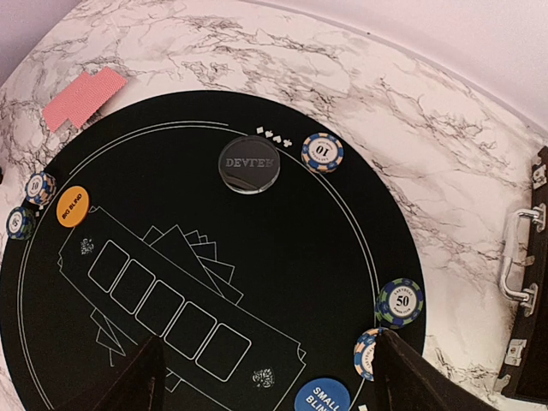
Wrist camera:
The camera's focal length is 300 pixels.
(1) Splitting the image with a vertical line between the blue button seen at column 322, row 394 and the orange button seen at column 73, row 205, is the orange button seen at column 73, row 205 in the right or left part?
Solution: left
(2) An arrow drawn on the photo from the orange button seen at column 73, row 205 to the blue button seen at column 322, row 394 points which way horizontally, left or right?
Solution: right
